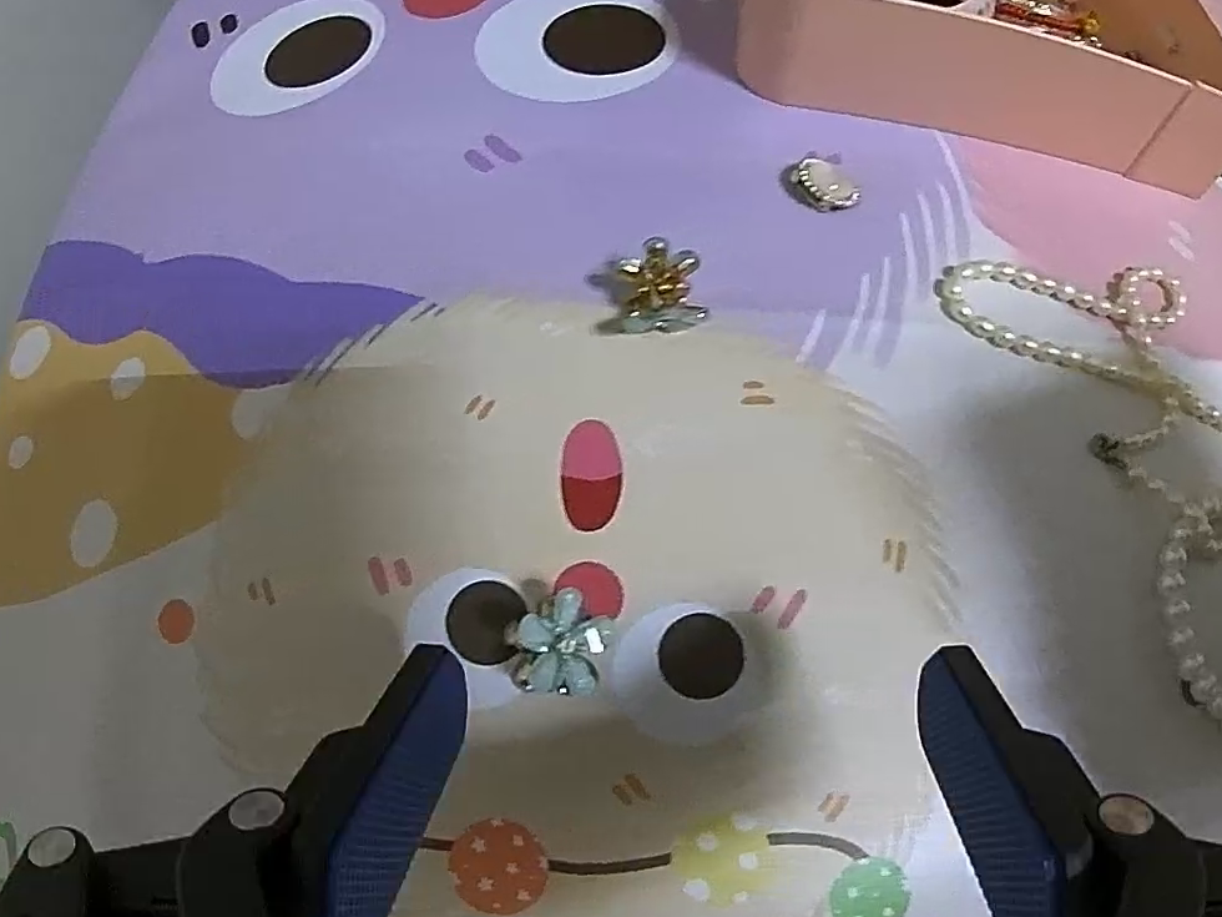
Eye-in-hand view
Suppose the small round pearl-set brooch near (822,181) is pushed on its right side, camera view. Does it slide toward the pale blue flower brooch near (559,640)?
yes
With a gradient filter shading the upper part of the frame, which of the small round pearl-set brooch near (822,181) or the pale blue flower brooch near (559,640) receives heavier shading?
the small round pearl-set brooch
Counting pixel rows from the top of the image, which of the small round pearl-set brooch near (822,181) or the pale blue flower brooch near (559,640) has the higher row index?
the pale blue flower brooch
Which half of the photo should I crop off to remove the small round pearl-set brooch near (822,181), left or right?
right
